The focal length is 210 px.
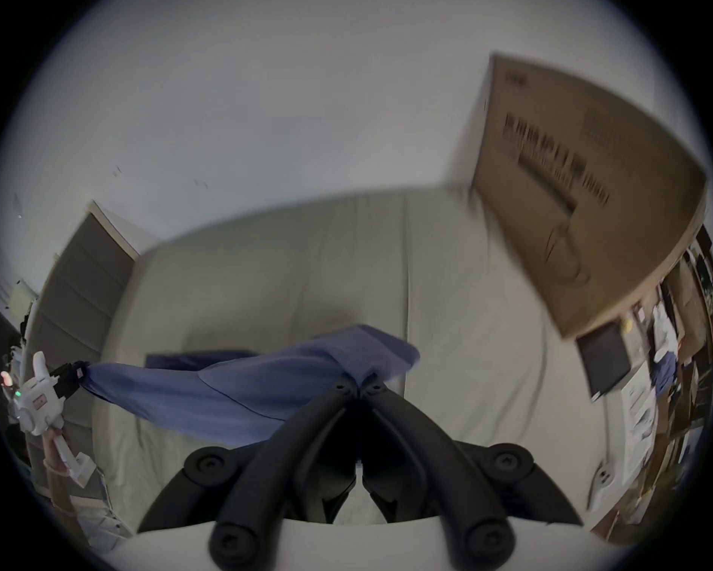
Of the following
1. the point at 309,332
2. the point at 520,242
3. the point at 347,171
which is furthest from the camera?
the point at 347,171

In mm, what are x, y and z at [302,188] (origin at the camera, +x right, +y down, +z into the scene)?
(-173, -309, 626)

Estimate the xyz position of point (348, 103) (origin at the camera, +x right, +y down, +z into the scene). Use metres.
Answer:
(-0.021, -0.469, 0.421)

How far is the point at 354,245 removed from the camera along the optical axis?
51.3 centimetres

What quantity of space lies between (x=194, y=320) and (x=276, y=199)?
0.449 meters

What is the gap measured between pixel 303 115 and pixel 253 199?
0.322m

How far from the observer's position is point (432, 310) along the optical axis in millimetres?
398

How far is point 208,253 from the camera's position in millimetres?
564

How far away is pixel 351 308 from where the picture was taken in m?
0.417

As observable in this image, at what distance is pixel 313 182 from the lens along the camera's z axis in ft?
2.011

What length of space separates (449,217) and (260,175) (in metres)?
0.575

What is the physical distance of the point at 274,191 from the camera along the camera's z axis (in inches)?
24.35

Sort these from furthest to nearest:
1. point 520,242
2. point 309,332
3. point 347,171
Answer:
point 347,171 → point 520,242 → point 309,332

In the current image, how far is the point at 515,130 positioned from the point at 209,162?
871mm

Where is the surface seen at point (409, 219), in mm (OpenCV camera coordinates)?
(145, -179, 552)

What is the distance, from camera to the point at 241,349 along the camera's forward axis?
0.384 metres

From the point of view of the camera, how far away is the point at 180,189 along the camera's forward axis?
20.65 inches

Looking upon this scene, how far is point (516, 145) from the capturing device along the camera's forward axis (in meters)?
0.375

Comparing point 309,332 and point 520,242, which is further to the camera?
point 520,242

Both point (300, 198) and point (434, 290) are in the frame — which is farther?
point (300, 198)

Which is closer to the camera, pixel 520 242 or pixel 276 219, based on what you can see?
pixel 520 242

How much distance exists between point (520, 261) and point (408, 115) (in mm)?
492

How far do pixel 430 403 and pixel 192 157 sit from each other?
869 millimetres
